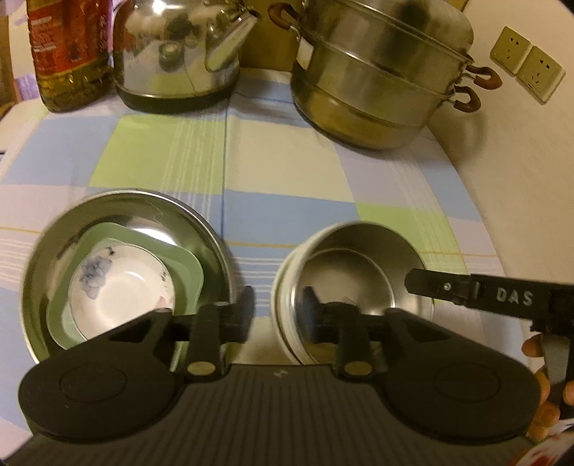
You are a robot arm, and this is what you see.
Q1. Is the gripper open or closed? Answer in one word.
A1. Open

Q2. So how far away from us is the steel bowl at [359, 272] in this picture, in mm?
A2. roughly 196mm

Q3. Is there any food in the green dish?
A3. No, there is no food in the green dish.

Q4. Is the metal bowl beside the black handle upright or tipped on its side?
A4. Tipped on its side

